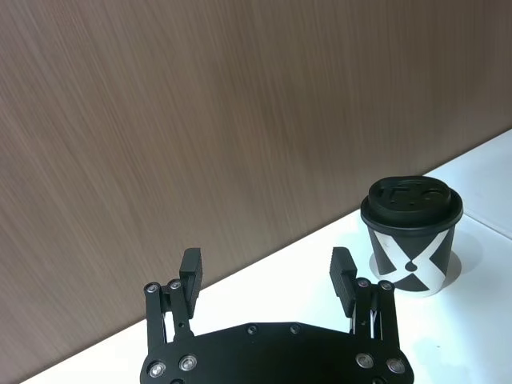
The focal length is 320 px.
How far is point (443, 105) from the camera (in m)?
0.521
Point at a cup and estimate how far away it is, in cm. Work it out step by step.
Pixel: (412, 232)
Edges: (363, 220), (452, 243)
Apparent span = √((452 - 363)² + (243 - 220)²) = 92 px
Physical span ≈ 8.2 cm
Depth = focal length · physical span / apparent span = 320 · 8.2 / 92 = 28.5 cm
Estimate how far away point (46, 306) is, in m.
0.350
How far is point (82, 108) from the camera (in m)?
0.309
